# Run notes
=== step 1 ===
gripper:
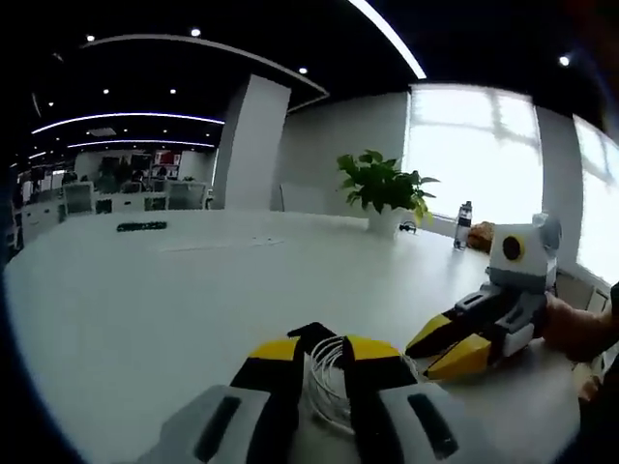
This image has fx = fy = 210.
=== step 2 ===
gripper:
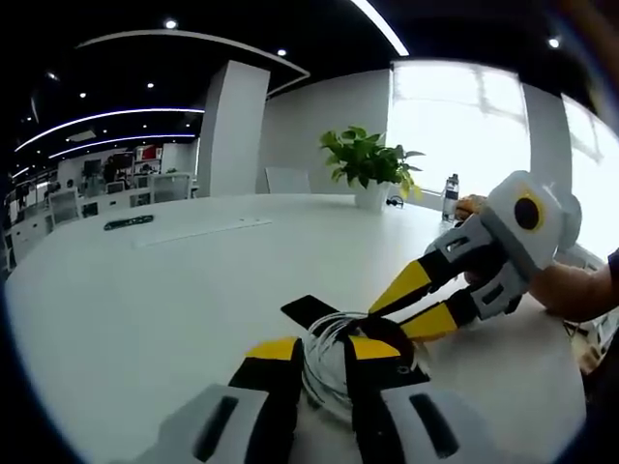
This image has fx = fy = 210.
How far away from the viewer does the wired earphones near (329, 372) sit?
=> 10.5 centimetres
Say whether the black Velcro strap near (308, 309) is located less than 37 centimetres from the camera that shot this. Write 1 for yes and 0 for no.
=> 1
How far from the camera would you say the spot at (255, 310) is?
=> 15.6 centimetres
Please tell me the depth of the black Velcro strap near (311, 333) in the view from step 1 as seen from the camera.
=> 16.2 centimetres
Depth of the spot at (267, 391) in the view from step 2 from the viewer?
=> 6.4 centimetres
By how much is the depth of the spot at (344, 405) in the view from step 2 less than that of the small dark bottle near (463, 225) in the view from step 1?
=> 73.0 centimetres
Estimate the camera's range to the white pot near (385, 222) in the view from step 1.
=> 78.0 centimetres
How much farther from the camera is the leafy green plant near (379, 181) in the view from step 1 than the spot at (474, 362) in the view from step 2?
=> 56.9 centimetres
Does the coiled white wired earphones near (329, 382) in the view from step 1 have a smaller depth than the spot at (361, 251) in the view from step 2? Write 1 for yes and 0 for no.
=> 1
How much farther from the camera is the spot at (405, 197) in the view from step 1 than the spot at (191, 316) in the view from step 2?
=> 57.7 centimetres
